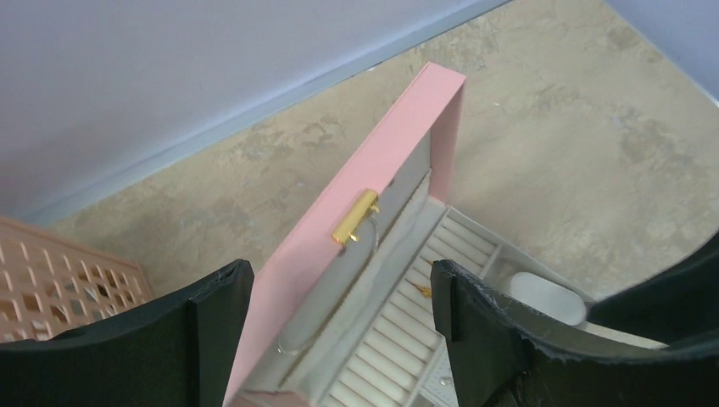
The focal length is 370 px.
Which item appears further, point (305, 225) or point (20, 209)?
point (20, 209)

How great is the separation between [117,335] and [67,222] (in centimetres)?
46.9

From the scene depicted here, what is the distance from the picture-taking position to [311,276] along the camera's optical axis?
175mm

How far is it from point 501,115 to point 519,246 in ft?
0.612

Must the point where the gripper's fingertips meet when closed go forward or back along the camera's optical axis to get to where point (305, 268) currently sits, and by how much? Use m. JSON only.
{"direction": "forward", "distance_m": 0.029}

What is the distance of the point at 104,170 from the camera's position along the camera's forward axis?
443 mm

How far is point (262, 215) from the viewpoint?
1.446 feet

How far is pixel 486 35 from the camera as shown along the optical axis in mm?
558

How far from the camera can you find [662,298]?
0.227 m

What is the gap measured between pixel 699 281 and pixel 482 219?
24.1 centimetres

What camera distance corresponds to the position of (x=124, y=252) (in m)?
0.418

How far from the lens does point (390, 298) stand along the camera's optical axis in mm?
346

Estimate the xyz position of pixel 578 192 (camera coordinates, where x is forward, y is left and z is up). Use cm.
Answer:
(47.0, -27.8, 1.8)

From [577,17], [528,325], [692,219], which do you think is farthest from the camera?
[577,17]

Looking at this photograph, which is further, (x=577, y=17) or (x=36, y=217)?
(x=577, y=17)

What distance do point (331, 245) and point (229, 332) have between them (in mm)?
70

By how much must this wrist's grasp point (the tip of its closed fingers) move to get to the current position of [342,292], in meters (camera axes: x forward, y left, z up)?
(0.151, 0.011, -0.046)

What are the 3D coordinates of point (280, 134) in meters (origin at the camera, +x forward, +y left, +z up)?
(0.481, 0.112, 0.096)

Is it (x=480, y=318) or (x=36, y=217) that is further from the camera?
(x=36, y=217)

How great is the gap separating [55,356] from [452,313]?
4.20 inches

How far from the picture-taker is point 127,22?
0.327 m

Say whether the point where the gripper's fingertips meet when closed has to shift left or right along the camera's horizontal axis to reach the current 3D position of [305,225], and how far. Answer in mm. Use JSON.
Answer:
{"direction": "left", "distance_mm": 22}

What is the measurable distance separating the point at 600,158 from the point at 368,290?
1.258ft

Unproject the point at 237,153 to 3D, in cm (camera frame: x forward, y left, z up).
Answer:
(46.8, 16.4, 6.8)

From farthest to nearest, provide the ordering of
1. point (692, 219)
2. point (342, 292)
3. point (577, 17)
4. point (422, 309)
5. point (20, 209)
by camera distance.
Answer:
point (577, 17)
point (692, 219)
point (20, 209)
point (422, 309)
point (342, 292)

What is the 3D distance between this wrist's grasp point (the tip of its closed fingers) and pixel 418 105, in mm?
116

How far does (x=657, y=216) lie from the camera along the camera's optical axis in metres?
0.463
